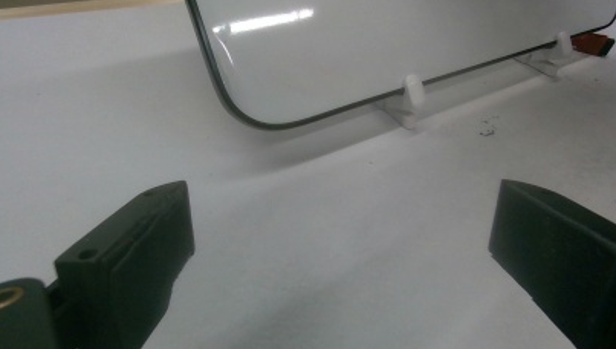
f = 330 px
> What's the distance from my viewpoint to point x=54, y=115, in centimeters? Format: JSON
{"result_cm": 22.1}
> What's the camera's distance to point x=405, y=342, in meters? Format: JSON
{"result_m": 0.142}
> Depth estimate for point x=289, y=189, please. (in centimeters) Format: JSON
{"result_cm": 19.3}
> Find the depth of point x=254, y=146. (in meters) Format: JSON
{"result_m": 0.215}
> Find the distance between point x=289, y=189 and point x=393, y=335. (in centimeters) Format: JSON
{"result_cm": 9.2}
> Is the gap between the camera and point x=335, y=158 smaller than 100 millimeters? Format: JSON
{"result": false}
